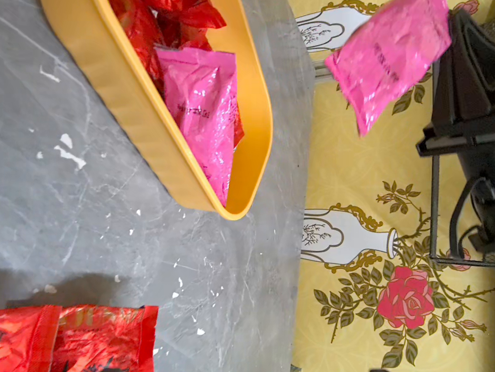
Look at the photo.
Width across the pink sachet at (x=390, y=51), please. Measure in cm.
5.2 cm

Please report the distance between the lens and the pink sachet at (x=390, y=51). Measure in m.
0.206 m

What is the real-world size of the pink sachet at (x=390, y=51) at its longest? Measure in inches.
3.8 in

